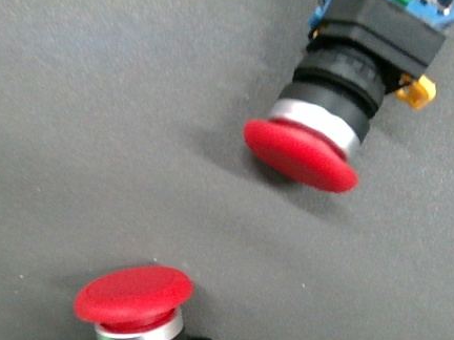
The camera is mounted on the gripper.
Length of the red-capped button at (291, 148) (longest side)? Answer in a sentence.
In real life, the red-capped button at (291, 148) is about 36 mm long.
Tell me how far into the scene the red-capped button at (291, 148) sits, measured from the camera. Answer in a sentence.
The photo places the red-capped button at (291, 148) at a depth of 117 mm.
